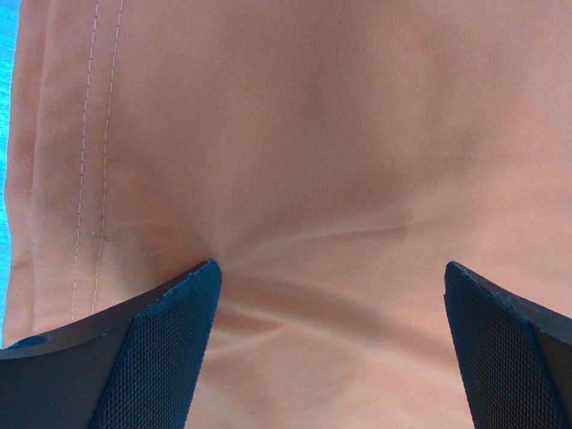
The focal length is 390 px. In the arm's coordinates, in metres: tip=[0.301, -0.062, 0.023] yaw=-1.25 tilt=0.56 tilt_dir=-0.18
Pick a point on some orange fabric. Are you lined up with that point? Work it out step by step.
Orange fabric: at (336, 143)
Where the gripper would land: (321, 255)
Offset right in the image ≈ 0.006 m
Offset up in the image ≈ 0.046 m
Image right, in the arm's axes = (cos(yaw), sin(yaw)) = (cos(-1.25), sin(-1.25)) = (0.315, -0.949)
Image up, in the arm's axes = (-sin(yaw), cos(yaw)) = (0.949, 0.315)
Move = offset right * image right + offset up * image up = 0.006 * (0.315, -0.949) + 0.046 * (0.949, 0.315) = (0.046, 0.009) m
Goal = tip + move = (0.301, -0.062) + (0.046, 0.009) = (0.347, -0.053) m
Length of the move = sqrt(0.046^2 + 0.009^2) = 0.047 m
Lined up (within 0.02 m)? 0.047 >= 0.02, so no
